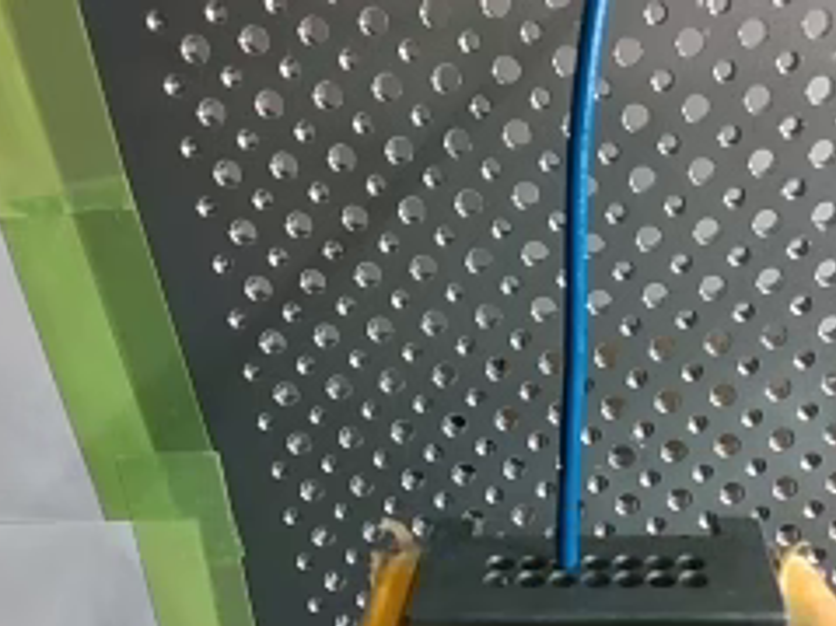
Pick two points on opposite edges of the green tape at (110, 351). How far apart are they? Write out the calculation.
Actual size ≈ 4.9 cm
Edges: (72, 422), (189, 385)
Apparent size = √((189 − 72)² + (422 − 385)²) = 123 px
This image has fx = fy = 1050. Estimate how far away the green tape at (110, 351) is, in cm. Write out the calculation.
Depth = focal length × actual size ÷ apparent size = 1050 × 4.9 ÷ 123 = 41.8 cm
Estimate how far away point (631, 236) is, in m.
0.363
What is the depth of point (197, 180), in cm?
36.2
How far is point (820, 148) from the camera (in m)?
0.351
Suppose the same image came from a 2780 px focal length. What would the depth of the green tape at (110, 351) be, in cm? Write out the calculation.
Depth = focal length × actual size ÷ apparent size = 2780 × 4.9 ÷ 123 = 110.7 cm
